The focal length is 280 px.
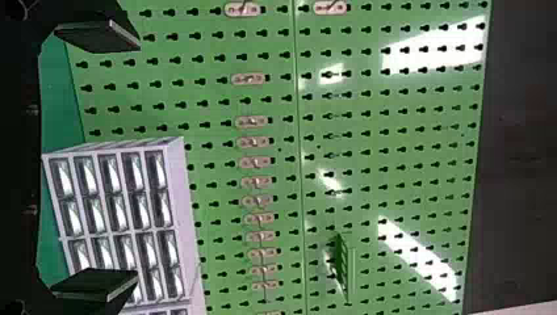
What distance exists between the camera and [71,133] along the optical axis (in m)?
0.596

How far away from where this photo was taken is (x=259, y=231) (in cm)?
74.0

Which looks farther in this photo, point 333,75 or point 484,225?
point 484,225

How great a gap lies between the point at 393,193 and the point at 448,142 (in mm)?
199

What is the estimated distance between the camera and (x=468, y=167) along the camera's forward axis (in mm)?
776

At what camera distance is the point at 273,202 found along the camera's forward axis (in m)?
0.727

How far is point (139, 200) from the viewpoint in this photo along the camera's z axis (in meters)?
0.527

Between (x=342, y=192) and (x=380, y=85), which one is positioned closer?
(x=380, y=85)

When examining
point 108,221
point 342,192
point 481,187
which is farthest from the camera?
point 481,187

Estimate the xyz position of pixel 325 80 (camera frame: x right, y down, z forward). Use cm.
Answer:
(11.5, -19.0, 68.0)

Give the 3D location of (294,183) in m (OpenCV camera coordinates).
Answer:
(0.045, 0.060, 0.724)

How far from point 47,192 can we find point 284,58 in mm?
546

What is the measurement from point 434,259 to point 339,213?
0.334 meters

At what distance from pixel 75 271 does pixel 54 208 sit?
0.131 m

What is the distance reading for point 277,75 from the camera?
66.5 cm

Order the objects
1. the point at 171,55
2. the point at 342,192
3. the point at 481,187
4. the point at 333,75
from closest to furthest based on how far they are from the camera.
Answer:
the point at 171,55 → the point at 333,75 → the point at 342,192 → the point at 481,187

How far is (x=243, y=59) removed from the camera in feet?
2.180

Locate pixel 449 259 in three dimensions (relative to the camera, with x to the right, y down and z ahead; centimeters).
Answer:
(51.0, 29.4, 83.2)

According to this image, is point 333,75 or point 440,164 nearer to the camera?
point 333,75

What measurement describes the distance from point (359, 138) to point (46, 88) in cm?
67.5

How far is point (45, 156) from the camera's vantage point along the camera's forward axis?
0.499m

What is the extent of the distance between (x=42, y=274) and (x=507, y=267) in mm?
1295

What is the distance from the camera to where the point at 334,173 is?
0.734 metres
